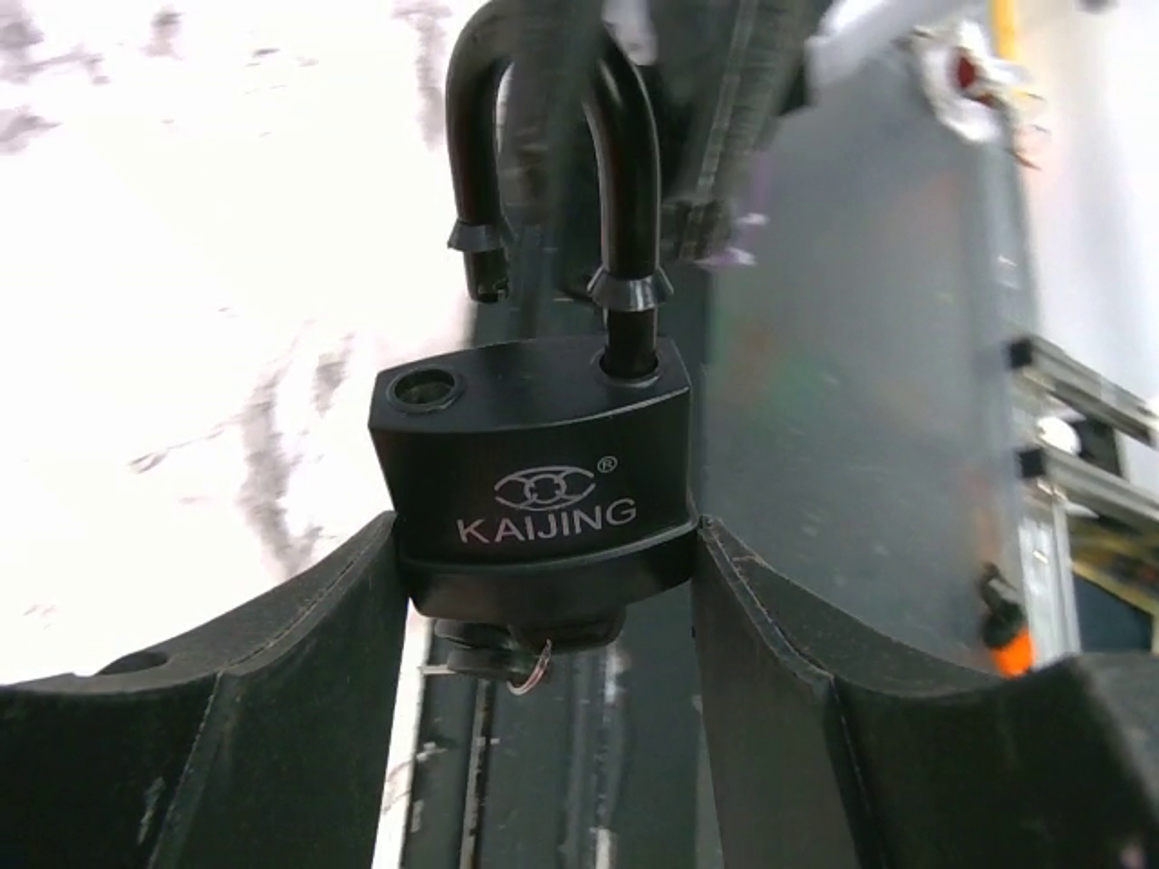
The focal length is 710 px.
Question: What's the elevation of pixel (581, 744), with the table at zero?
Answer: 0.0 centimeters

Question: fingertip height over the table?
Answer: 18.3 centimeters

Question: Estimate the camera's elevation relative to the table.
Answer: 31.1 centimeters

